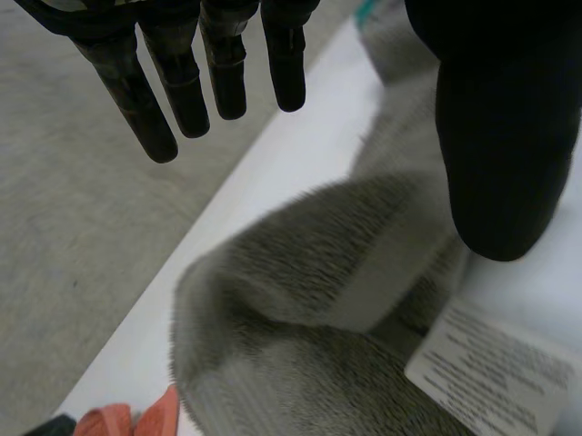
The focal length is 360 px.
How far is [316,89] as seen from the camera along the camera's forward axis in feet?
2.220

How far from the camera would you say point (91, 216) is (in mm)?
597

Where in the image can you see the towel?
[300, 301]

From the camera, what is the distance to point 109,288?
0.610 metres

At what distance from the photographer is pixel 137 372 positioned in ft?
1.398

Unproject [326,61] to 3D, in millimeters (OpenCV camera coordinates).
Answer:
(74, -350, 778)

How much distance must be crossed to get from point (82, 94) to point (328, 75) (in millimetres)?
430

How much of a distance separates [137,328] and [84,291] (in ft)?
0.435

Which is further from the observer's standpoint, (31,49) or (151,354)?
(31,49)

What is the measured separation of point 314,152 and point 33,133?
44.6cm

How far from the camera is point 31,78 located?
1.821 feet

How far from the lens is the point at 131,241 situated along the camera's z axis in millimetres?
630

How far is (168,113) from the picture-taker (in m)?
0.667

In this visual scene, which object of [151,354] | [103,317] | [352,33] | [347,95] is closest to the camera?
[151,354]

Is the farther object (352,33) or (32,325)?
(352,33)

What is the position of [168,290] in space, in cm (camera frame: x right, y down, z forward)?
(-18.9, 10.6, 54.6)

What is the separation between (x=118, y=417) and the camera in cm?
30.9

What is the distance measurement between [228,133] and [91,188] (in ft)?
0.914
